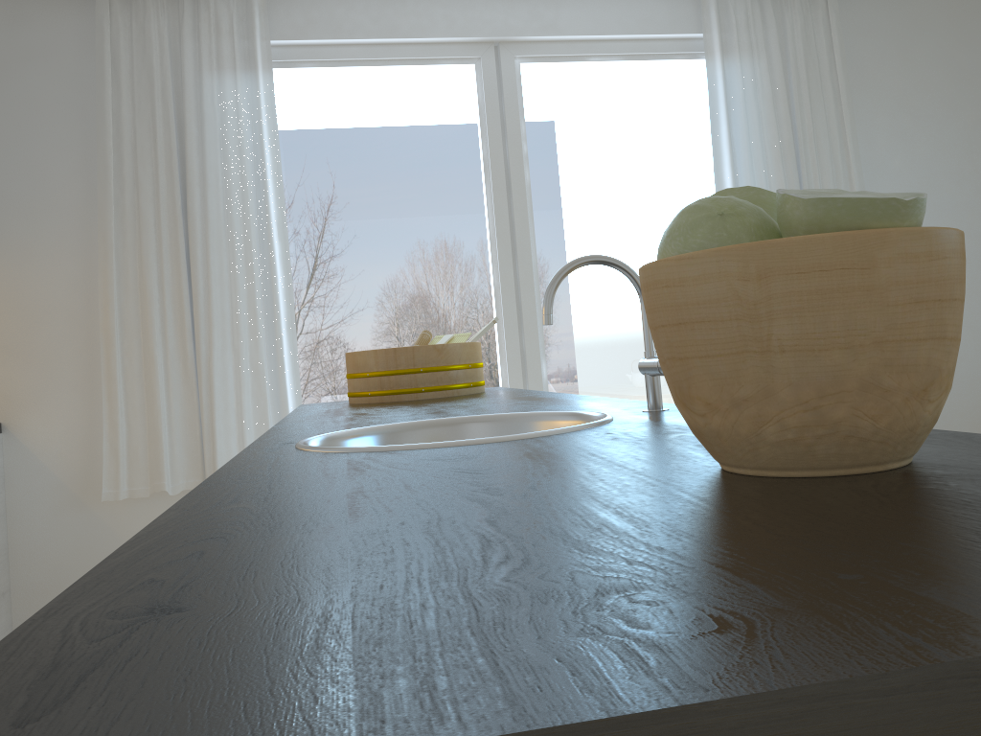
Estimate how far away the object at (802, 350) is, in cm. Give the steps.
Endpoints: (643, 301), (965, 301)
Physical size: about 21.6 cm
Size in the image = 965 - 643 = 322 px
Focal length: about 850 px
Distance = focal length * physical size / size in the image = 850 * 21.6 / 322 = 57.0 cm
